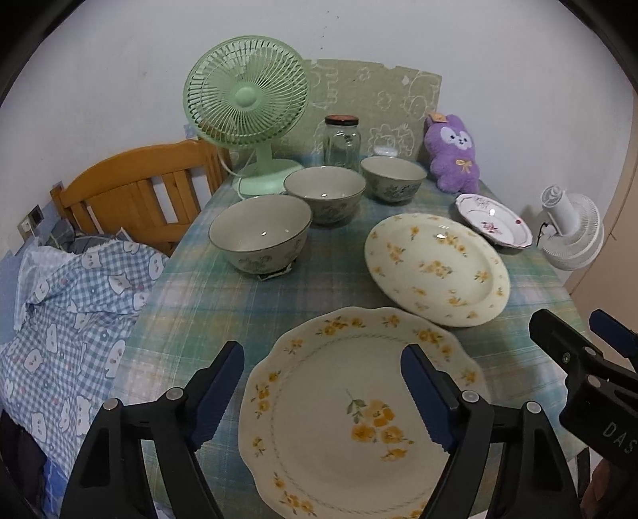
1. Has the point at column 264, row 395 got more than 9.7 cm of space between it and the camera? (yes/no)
yes
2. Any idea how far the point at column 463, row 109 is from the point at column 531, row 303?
51.9 cm
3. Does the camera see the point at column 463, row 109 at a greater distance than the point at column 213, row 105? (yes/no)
yes
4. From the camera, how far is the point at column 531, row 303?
26.9 cm
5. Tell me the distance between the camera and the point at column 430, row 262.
31.7 cm
